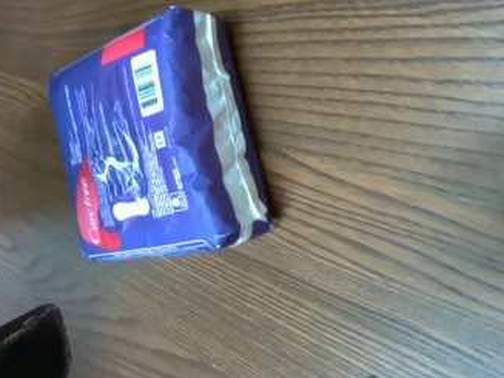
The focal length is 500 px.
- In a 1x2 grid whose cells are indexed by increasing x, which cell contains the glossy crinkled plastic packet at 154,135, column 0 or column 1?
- Column 0.
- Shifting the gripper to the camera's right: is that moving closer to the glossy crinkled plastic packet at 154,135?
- No.
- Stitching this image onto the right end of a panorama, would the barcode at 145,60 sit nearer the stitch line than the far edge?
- Yes.
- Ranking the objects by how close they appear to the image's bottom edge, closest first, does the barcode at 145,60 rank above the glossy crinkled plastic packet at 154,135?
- No.
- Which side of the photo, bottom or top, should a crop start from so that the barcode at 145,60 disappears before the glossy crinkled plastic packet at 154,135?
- Top.
